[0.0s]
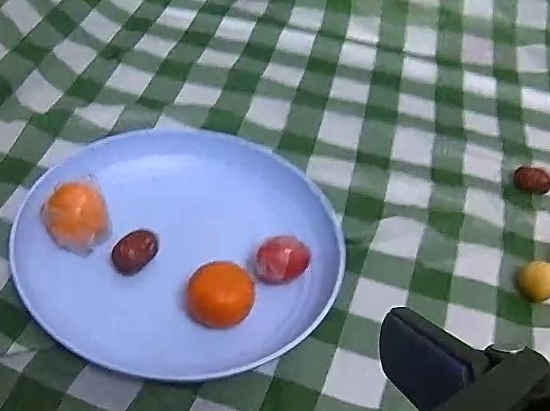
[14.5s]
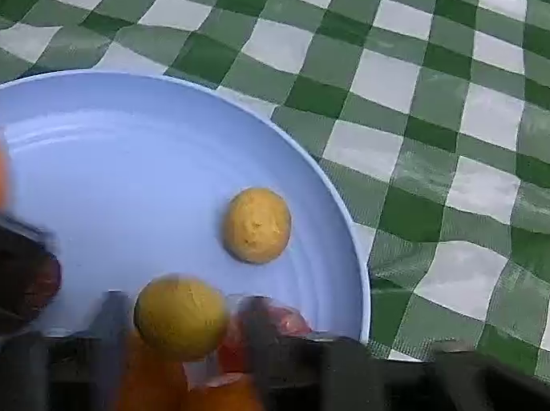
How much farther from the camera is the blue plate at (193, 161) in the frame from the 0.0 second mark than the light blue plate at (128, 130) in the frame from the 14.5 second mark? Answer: 16.1 cm
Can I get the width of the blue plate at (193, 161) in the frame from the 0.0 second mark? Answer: 19.6 cm
